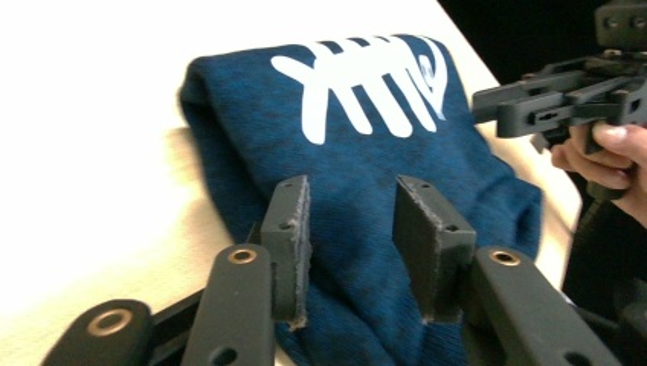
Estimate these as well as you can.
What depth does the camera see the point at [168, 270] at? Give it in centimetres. 11.2
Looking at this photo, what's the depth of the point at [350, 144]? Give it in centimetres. 13.9
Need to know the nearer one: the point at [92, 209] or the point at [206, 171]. point at [92, 209]
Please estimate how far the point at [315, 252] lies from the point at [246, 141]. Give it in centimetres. 4.5
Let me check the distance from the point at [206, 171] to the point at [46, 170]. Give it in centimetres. 5.0
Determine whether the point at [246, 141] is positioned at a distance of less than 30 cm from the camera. yes
